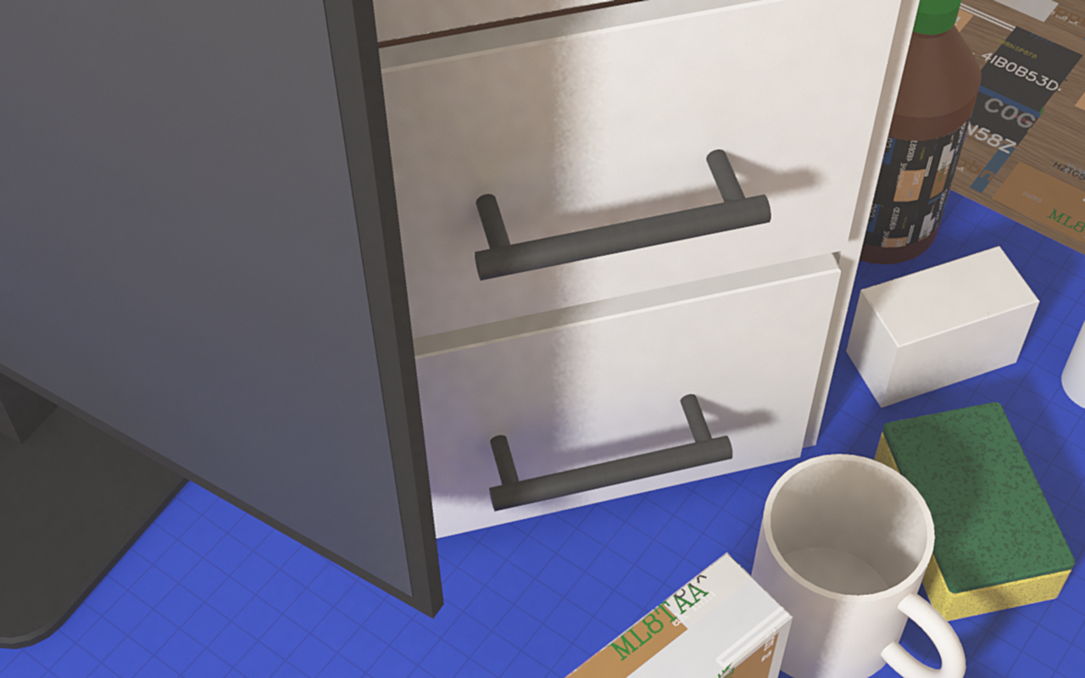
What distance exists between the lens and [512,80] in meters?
0.562

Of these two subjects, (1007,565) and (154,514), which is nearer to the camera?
(1007,565)

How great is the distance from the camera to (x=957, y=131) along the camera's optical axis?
2.745 feet

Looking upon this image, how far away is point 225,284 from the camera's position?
1.796ft

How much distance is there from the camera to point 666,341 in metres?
0.710

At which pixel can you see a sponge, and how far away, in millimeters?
[979,511], 773 millimeters

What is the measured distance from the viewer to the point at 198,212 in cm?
52.1

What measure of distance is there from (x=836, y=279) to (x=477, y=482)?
19.2cm

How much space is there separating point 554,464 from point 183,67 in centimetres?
35.0

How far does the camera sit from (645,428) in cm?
76.2

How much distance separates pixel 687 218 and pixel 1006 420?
286 mm

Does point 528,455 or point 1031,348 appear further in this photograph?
point 1031,348

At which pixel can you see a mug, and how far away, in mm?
(854,552), 792 mm

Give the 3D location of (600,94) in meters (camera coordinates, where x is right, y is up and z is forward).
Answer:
(0.021, 0.087, 0.578)

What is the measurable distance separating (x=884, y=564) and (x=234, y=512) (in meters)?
0.322

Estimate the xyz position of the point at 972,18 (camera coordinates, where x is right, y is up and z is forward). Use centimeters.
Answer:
(55.6, 41.5, 209.7)

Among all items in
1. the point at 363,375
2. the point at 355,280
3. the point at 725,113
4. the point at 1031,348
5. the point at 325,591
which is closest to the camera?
the point at 355,280

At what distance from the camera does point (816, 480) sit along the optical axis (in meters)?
0.745

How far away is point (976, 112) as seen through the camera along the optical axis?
6.546ft
